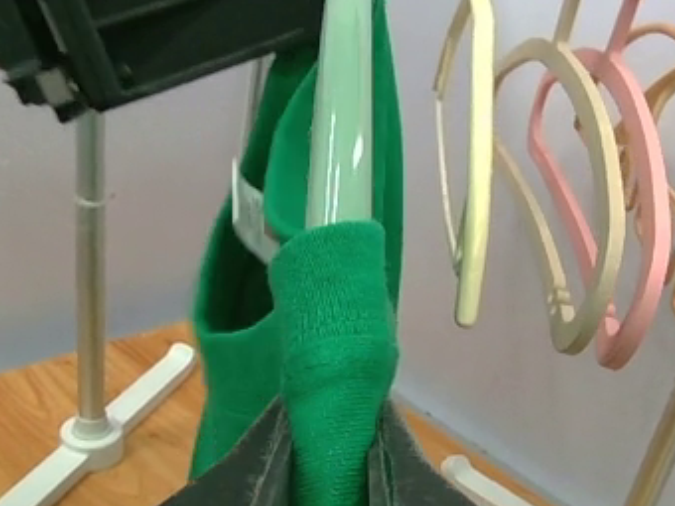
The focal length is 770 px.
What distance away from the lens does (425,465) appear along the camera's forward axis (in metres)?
0.105

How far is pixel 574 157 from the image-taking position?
70.3cm

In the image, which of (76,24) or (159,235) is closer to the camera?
(76,24)

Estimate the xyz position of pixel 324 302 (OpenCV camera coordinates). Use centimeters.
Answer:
(-0.2, 0.8, 12.5)

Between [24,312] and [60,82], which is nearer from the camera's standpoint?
[60,82]

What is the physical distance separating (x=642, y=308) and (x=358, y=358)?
10.03 inches

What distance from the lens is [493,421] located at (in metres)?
0.842

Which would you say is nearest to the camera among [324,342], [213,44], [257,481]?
[257,481]

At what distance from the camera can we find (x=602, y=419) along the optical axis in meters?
0.746

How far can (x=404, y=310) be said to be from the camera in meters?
0.913

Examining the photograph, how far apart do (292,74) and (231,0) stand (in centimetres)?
3.0

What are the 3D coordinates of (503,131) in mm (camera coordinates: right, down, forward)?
(167, -120, 779)

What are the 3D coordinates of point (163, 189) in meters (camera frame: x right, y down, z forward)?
(-0.209, -0.075, 0.954)

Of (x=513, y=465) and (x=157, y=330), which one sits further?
(x=157, y=330)

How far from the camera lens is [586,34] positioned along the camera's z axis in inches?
27.68

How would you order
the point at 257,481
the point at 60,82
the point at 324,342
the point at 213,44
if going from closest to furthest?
the point at 257,481 → the point at 324,342 → the point at 60,82 → the point at 213,44

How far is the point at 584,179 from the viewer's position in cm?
69.8

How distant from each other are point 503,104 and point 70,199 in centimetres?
47.8

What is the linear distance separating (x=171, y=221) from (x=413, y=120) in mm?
334

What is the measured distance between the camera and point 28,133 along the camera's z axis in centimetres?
81.0

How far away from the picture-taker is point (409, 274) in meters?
0.897

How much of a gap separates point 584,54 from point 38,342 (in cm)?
69.7

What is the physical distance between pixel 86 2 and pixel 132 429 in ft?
1.969
